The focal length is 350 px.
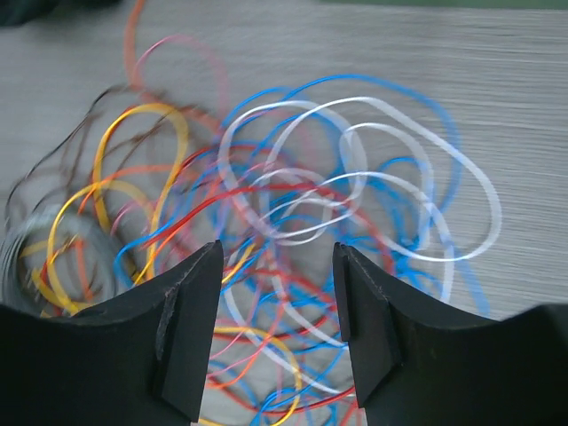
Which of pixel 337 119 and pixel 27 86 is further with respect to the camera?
pixel 27 86

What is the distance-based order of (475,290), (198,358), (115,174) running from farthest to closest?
1. (115,174)
2. (475,290)
3. (198,358)

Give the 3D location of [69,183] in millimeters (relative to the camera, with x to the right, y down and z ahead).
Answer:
(-180, -25, 288)

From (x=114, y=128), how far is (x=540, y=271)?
0.34 meters

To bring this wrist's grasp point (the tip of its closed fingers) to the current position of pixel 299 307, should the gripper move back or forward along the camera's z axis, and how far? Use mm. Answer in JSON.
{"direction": "forward", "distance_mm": 112}

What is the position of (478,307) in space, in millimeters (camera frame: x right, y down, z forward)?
(139, 68, 247)

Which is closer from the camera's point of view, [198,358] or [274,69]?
[198,358]

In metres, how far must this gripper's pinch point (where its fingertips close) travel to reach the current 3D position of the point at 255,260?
0.12

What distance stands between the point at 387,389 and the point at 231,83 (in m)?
0.24

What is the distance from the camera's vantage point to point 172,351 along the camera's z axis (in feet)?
0.28

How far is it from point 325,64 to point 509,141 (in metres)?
0.14

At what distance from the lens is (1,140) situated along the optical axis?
0.30 metres

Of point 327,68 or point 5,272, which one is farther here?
point 5,272

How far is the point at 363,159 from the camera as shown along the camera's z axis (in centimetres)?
25.5

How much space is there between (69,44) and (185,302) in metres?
0.29

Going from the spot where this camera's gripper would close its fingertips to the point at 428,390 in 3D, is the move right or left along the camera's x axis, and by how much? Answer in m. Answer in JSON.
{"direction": "right", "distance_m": 0.028}

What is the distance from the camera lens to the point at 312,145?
260 millimetres

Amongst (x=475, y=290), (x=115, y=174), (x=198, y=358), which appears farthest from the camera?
(x=115, y=174)

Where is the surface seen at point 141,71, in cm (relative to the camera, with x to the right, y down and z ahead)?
(-11.6, -11.4, 27.8)

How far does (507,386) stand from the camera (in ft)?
0.14

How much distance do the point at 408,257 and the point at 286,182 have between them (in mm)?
105

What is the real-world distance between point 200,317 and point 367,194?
17.4cm

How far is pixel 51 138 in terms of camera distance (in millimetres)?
290

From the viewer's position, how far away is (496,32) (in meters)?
0.24

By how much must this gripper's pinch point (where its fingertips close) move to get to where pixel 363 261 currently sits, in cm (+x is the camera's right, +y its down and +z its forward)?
(3.0, -0.1, -3.0)

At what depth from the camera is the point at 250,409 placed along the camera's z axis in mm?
270

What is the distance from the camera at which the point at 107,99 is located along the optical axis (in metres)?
0.28
